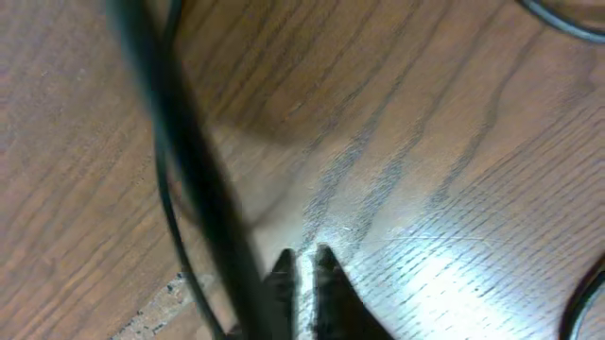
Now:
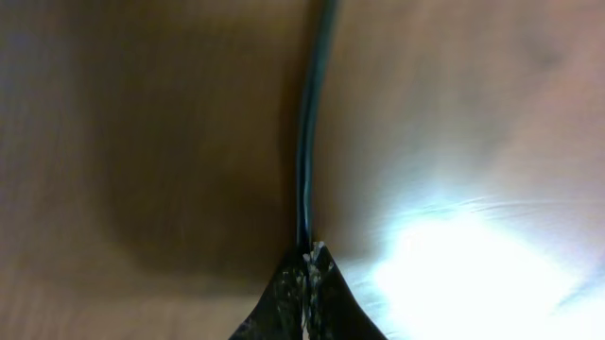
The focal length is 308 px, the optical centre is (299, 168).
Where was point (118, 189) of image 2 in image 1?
out of view
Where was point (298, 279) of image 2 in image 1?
on the gripper
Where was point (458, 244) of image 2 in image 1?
out of view
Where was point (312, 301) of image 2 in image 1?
on the gripper
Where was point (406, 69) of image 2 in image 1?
out of view
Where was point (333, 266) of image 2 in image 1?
on the gripper
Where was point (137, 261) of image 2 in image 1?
out of view
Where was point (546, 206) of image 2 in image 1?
out of view
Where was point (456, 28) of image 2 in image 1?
out of view
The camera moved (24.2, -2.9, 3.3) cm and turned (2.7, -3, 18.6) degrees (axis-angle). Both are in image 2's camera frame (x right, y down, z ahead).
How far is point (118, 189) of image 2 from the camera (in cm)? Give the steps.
In image 1: out of view, so can't triangulate
Depth ≈ 9.5 cm
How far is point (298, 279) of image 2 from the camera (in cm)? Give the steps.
In image 1: it moves with the camera, so can't triangulate
Depth ≈ 7.4 cm
